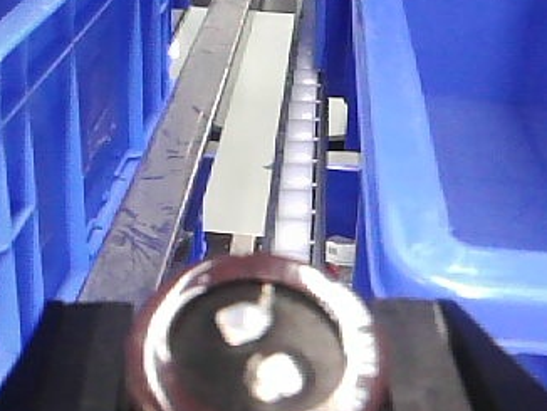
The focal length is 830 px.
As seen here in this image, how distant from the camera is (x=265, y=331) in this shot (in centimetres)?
9.6

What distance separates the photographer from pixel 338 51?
660 millimetres

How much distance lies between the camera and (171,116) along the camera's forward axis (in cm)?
57.6

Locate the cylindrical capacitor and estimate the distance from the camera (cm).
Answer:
[257,359], 9.3 cm

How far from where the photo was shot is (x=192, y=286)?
100 mm

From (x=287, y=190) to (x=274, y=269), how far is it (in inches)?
18.05

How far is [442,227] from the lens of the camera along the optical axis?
198mm

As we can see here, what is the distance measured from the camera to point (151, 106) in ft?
1.890

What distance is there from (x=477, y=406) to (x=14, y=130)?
252mm

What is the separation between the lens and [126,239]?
450 millimetres

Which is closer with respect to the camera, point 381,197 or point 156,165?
point 381,197

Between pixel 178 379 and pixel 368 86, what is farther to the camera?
pixel 368 86

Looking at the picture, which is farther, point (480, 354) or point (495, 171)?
point (495, 171)

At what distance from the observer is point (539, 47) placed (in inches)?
24.69

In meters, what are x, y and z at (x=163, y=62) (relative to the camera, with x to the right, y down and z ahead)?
(-0.080, -0.105, 0.608)

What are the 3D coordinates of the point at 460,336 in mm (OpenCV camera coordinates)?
(22, 15, 102)

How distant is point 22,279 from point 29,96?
0.078 meters
